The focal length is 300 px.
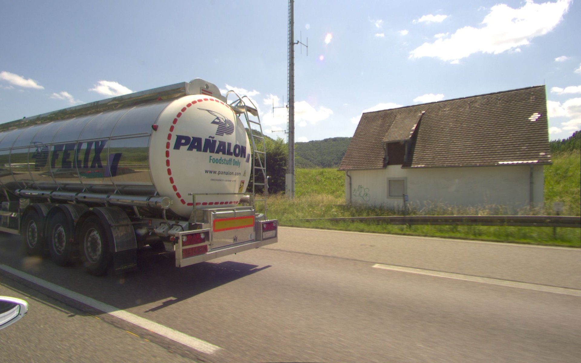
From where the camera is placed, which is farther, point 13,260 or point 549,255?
point 549,255

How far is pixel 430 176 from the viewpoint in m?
16.5

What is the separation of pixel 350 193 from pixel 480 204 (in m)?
7.14

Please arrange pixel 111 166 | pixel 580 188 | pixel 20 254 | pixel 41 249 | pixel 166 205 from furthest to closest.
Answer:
pixel 580 188, pixel 20 254, pixel 41 249, pixel 111 166, pixel 166 205

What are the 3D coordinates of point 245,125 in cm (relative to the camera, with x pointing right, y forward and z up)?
(-82, 537, 106)

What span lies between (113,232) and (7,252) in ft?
14.9

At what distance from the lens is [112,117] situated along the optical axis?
5.59 metres

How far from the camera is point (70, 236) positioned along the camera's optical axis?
5.63 metres

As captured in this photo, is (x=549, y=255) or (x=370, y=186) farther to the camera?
(x=370, y=186)

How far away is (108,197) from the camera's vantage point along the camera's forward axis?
520cm

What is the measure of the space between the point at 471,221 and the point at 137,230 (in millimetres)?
9608

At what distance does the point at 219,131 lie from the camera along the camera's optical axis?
189 inches

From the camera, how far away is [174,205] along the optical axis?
4.24 m

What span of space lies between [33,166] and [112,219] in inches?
148

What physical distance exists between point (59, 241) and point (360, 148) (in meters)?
17.1

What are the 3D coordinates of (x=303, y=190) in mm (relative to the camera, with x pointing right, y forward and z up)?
(1374, 32249, -305)

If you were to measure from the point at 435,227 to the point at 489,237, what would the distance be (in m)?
1.59

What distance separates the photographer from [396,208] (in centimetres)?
1749

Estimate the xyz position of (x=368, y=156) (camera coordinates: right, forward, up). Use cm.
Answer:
(494, 1895, 190)

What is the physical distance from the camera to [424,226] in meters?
10.3

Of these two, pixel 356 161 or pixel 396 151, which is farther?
pixel 356 161

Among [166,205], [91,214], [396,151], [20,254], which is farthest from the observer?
[396,151]

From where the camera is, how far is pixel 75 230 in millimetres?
5485
